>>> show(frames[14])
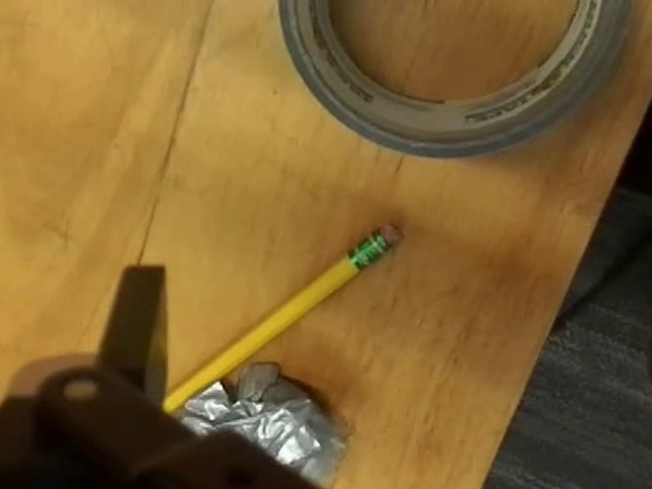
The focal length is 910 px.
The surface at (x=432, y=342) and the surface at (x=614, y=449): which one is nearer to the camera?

surface at (x=432, y=342)

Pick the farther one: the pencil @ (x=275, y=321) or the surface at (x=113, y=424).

pencil @ (x=275, y=321)

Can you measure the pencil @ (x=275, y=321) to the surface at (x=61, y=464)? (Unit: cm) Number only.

21.2

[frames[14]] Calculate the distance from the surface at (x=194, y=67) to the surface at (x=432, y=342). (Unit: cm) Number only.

12.5

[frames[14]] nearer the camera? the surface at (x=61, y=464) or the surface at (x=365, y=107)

surface at (x=61, y=464)

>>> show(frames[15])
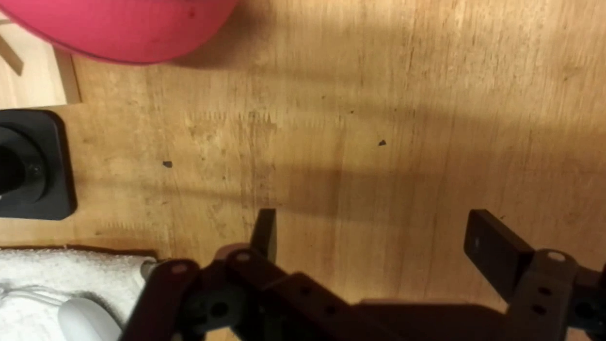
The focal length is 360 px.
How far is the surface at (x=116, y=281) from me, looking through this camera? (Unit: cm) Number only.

25.4

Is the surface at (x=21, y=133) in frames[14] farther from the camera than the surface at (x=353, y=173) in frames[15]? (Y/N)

Y

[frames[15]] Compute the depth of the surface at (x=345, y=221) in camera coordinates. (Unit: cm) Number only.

24.3

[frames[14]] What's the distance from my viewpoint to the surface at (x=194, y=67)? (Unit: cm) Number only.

30.3

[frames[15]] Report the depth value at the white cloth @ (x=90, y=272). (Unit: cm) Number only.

25.6

